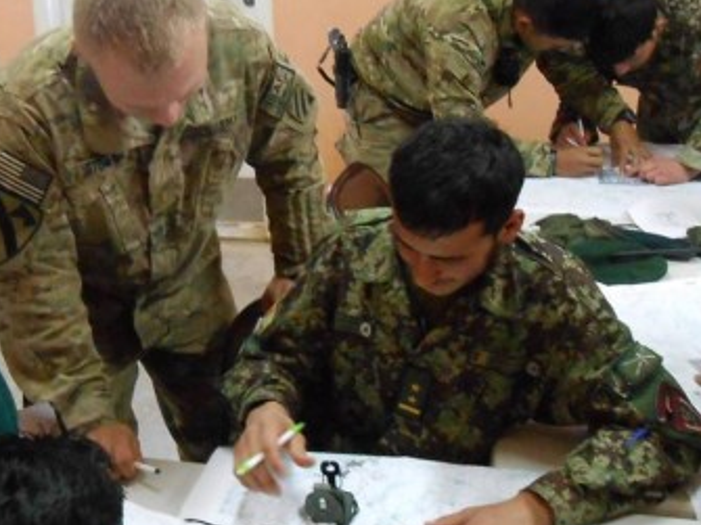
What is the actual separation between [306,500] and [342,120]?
277 cm

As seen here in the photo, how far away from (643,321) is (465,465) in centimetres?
60

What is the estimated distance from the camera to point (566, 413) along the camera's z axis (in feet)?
4.92

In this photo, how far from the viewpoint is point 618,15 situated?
2.72m

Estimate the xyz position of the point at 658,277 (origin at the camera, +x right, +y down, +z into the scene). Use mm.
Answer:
(627, 31, 2074)

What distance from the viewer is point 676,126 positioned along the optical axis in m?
2.92

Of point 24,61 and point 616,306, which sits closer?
point 24,61

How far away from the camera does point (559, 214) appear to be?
2294 mm

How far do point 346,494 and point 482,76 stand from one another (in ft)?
5.15

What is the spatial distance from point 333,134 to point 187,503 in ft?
9.22

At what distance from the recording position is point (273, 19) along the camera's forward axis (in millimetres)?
3764

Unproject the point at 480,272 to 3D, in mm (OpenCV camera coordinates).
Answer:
(184, 16, 1422)

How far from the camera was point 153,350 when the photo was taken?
5.82 ft

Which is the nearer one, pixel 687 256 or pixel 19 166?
pixel 19 166

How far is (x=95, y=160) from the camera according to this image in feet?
4.73

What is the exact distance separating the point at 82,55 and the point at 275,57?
16.4 inches

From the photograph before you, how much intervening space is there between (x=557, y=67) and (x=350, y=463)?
6.15 feet

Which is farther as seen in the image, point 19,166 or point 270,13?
point 270,13

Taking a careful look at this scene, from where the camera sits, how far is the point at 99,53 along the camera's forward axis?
1.23 metres

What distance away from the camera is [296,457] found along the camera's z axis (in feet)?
4.42

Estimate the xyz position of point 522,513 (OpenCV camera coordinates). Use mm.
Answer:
(216, 320, 1252)

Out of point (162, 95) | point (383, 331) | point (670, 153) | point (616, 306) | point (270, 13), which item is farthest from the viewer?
point (270, 13)

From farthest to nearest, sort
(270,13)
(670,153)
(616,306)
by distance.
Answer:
(270,13)
(670,153)
(616,306)
